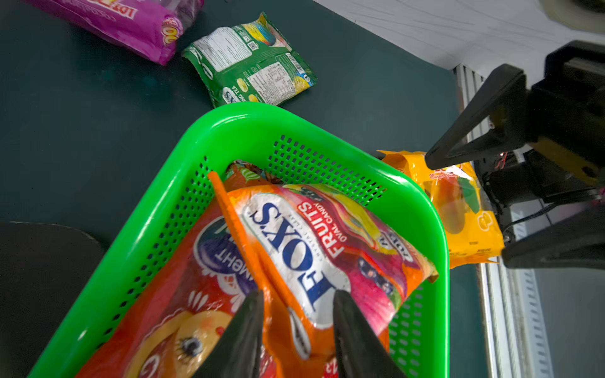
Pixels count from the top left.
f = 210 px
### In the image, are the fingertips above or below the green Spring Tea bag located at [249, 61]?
below

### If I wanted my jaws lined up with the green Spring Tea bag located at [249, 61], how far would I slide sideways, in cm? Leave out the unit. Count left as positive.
+6.7

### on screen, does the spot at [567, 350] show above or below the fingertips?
below

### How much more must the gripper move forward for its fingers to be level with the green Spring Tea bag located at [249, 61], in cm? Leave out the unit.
26.1

